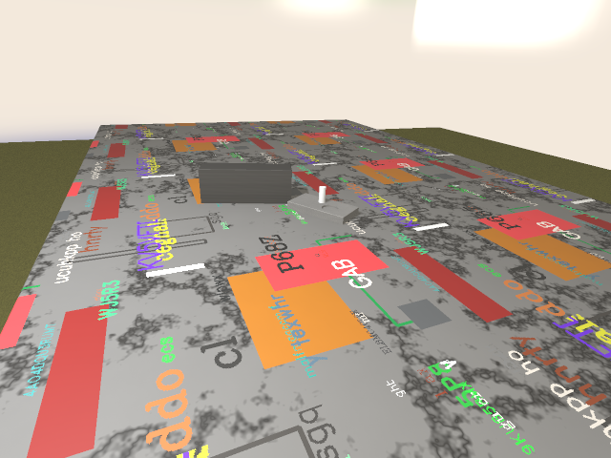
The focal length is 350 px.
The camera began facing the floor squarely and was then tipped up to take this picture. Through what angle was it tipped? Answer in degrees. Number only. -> 65
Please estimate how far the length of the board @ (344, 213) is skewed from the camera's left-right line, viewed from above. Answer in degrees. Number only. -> 34
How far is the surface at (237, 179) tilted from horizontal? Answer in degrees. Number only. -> 90
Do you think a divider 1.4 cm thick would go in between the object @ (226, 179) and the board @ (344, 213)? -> No
